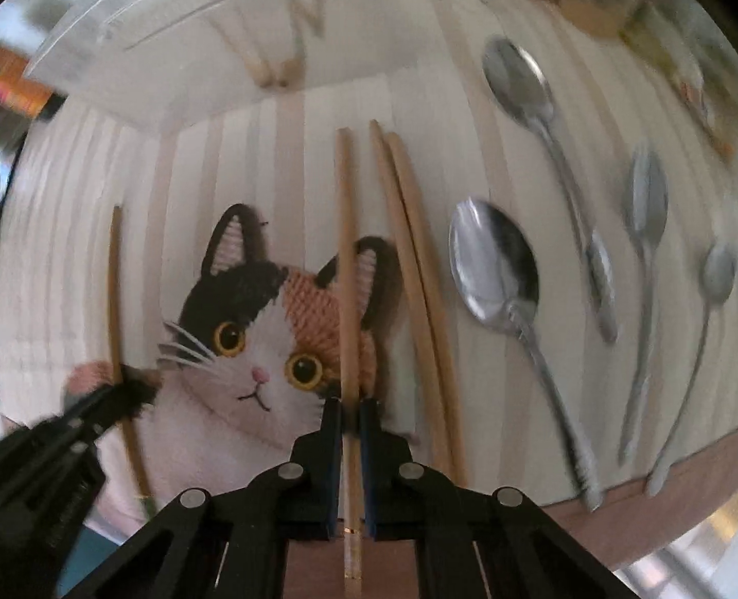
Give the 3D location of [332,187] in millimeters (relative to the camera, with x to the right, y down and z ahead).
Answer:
(-16, -50, 135)

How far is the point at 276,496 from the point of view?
0.193 ft

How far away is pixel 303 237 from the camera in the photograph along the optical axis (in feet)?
0.441

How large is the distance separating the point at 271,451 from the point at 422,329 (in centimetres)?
8.7

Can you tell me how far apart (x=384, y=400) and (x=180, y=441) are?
0.110m

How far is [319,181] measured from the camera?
13.6 centimetres

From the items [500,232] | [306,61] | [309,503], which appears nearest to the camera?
[309,503]

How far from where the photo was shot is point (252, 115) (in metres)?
0.144

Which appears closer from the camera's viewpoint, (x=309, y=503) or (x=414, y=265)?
(x=309, y=503)

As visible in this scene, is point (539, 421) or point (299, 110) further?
point (299, 110)

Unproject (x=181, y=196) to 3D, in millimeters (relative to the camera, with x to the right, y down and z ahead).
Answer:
(-100, -59, 144)

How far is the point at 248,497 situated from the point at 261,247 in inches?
4.19

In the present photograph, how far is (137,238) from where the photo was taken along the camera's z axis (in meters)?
0.145

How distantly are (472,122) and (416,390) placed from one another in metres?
0.127

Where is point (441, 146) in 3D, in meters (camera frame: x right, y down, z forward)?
(0.034, -0.071, 0.131)

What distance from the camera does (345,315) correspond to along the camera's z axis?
12.7cm

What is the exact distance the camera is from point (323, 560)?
12.0 centimetres

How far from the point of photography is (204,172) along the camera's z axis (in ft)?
0.471

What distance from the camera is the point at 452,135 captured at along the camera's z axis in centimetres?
13.1

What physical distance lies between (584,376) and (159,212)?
0.231 meters

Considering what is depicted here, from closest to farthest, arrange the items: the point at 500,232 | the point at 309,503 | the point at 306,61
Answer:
the point at 309,503 → the point at 500,232 → the point at 306,61

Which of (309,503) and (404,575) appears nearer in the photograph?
(309,503)

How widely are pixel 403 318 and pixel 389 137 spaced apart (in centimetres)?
8.3
